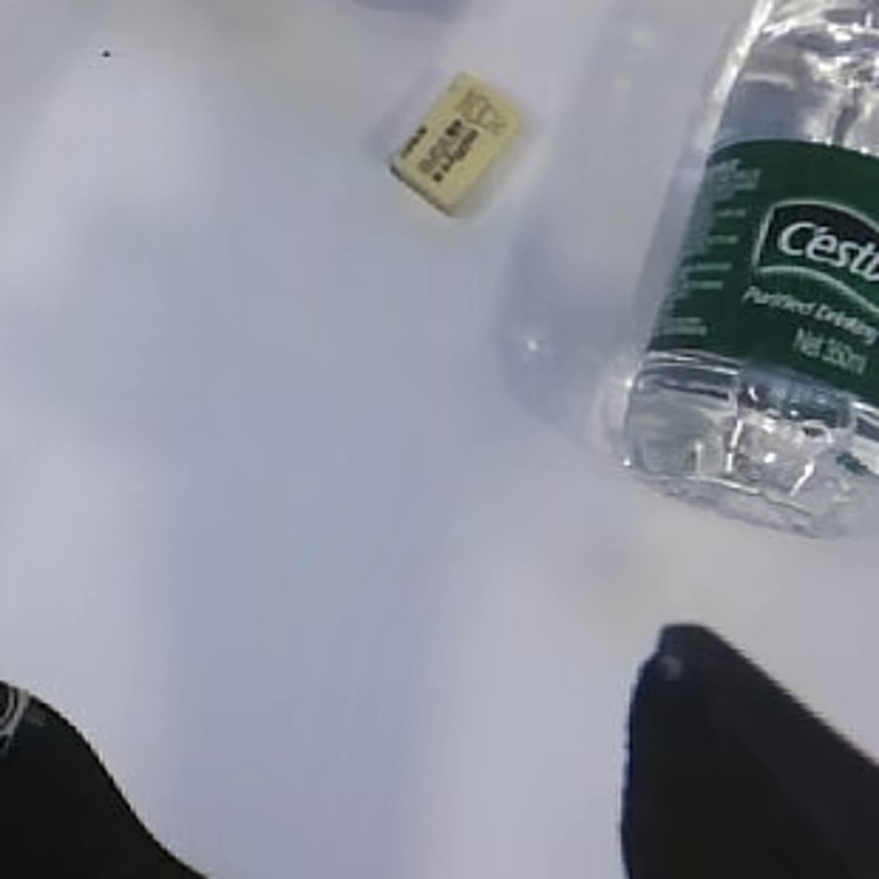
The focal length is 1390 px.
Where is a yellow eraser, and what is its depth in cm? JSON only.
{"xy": [472, 126], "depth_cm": 37.2}
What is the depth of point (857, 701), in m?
0.352
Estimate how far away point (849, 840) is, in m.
0.083
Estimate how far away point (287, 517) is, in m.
0.370
